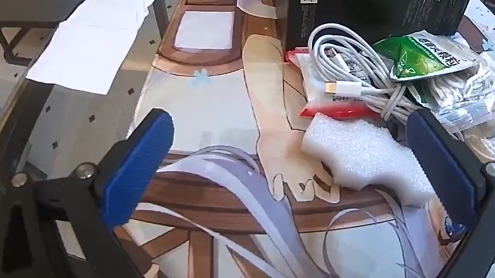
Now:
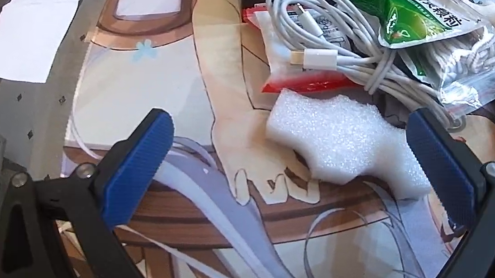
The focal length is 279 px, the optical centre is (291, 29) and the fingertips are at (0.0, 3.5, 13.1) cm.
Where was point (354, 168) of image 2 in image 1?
[368, 173]
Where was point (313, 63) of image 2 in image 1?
[343, 91]
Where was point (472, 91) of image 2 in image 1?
[466, 115]
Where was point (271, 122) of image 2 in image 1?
[306, 137]
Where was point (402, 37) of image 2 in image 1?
[409, 73]
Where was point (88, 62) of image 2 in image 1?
[149, 82]
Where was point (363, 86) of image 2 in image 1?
[380, 113]
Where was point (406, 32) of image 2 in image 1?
[412, 70]
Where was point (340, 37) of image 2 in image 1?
[363, 76]
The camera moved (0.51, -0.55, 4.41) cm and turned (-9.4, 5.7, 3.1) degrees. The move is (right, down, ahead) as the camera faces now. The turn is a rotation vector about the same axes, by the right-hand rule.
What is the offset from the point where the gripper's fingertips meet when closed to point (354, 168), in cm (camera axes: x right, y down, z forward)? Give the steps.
In image 1: (368, 173)
Lens distortion: too large to triangulate
Depth by eye ≈ 11.1 cm
Right of the camera ≈ 2.8 cm
Down from the camera ≈ 6.2 cm
From the fingertips = (right, down, depth) - fingertips = (2.8, 6.2, 11.1) - (0.0, 3.5, 13.1) = (2.8, 2.7, -2.0) cm
Is that point where the fingertips would close? no
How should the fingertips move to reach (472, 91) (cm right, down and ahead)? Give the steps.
In image 1: (466, 115)
Lens distortion: too large to triangulate
Depth by eye ≈ 12.0 cm
Right of the camera ≈ 9.4 cm
Down from the camera ≈ 3.2 cm
From the fingertips = (right, down, depth) - fingertips = (9.4, 3.2, 12.0) - (0.0, 3.5, 13.1) = (9.4, -0.3, -1.1) cm
Is that point where the fingertips would close? no
